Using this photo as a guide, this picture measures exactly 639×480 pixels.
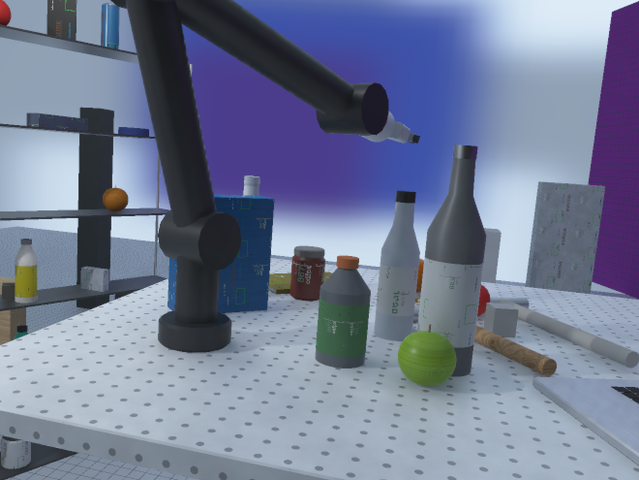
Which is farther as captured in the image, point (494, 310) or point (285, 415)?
point (494, 310)

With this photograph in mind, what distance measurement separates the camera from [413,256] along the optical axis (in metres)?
0.91

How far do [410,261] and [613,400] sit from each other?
1.052ft

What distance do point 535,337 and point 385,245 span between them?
0.31 m

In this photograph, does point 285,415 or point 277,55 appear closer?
point 285,415

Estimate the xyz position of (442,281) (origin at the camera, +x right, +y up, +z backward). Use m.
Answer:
(0.159, -0.054, -0.768)

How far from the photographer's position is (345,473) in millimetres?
514

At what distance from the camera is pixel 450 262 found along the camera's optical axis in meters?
0.76

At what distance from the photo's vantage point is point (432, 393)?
71.8 cm

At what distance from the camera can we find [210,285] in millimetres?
800

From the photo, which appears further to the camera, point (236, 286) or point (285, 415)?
point (236, 286)

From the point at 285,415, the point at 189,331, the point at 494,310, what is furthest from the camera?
the point at 494,310

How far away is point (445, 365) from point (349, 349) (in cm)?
12.7

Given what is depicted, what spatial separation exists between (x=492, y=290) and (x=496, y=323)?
40.3 centimetres

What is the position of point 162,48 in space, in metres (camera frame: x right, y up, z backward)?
(-0.189, 0.230, -0.689)

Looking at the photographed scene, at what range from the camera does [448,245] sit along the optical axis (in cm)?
76.1

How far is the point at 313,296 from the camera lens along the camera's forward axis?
3.688 ft

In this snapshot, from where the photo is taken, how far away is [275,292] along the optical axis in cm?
117.0

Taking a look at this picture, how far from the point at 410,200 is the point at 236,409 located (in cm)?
43.8

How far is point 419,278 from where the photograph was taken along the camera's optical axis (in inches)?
49.01

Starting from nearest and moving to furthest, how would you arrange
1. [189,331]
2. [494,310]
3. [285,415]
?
[285,415], [189,331], [494,310]

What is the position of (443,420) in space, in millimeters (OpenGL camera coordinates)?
(134, -196, -644)

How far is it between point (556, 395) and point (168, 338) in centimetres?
49.5
